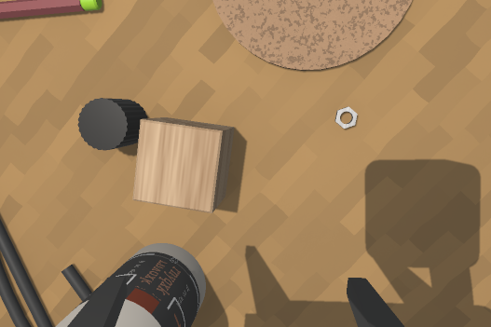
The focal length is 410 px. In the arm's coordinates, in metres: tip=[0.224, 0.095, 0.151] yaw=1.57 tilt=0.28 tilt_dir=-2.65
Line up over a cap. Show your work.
Cap: at (111, 123)
Where the gripper would land: (266, 194)
Error right in the picture ≈ -0.072 m
Error up in the picture ≈ 0.038 m
Picture right, in the arm's axes = (cos(yaw), sin(yaw)) = (cos(1.57), sin(1.57)) = (0.001, 1.000)
Picture up, in the arm's axes = (-sin(yaw), cos(yaw)) = (-1.000, 0.001)
Move = error right × picture right + error up × picture up = -0.072 × (0.001, 1.000) + 0.038 × (-1.000, 0.001) = (-0.038, -0.072) m
New position = tip + move = (0.224, 0.095) + (-0.038, -0.072) = (0.186, 0.023) m
Length of the move = √((-0.038)² + (-0.072)²) = 0.081 m
Lined up before the move (within 0.02 m)? 0.081 ≥ 0.02, so no
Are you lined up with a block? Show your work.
Block: at (183, 163)
Where the gripper would land: (266, 194)
Error right in the picture ≈ -0.035 m
Error up in the picture ≈ 0.021 m
Picture right, in the arm's axes = (cos(yaw), sin(yaw)) = (cos(1.57), sin(1.57)) = (0.001, 1.000)
Picture up, in the arm's axes = (-sin(yaw), cos(yaw)) = (-1.000, 0.001)
Move = error right × picture right + error up × picture up = -0.035 × (0.001, 1.000) + 0.021 × (-1.000, 0.001) = (-0.021, -0.035) m
New position = tip + move = (0.224, 0.095) + (-0.021, -0.035) = (0.203, 0.060) m
Length of the move = √((-0.021)² + (-0.035)²) = 0.041 m
Lined up (within 0.02 m)? 0.041 ≥ 0.02, so no
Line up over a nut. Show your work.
Nut: at (352, 120)
Where the gripper would land: (266, 194)
Error right in the picture ≈ 0.043 m
Error up in the picture ≈ 0.039 m
Picture right, in the arm's axes = (cos(yaw), sin(yaw)) = (cos(1.57), sin(1.57)) = (0.001, 1.000)
Picture up, in the arm's axes = (-sin(yaw), cos(yaw)) = (-1.000, 0.001)
Move = error right × picture right + error up × picture up = 0.043 × (0.001, 1.000) + 0.039 × (-1.000, 0.001) = (-0.039, 0.043) m
New position = tip + move = (0.224, 0.095) + (-0.039, 0.043) = (0.185, 0.138) m
Length of the move = √((-0.039)² + 0.043²) = 0.058 m
Lined up before the move (within 0.02 m)? 0.058 ≥ 0.02, so no
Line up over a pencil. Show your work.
Pencil: at (32, 6)
Where the gripper would land: (266, 194)
Error right in the picture ≈ -0.123 m
Error up in the picture ≈ 0.097 m
Picture right, in the arm's axes = (cos(yaw), sin(yaw)) = (cos(1.57), sin(1.57)) = (0.001, 1.000)
Picture up, in the arm's axes = (-sin(yaw), cos(yaw)) = (-1.000, 0.001)
Move = error right × picture right + error up × picture up = -0.123 × (0.001, 1.000) + 0.097 × (-1.000, 0.001) = (-0.097, -0.123) m
New position = tip + move = (0.224, 0.095) + (-0.097, -0.123) = (0.127, -0.028) m
Length of the move = √((-0.097)² + (-0.123)²) = 0.157 m
Lined up before the move (within 0.02 m)? 0.157 ≥ 0.02, so no
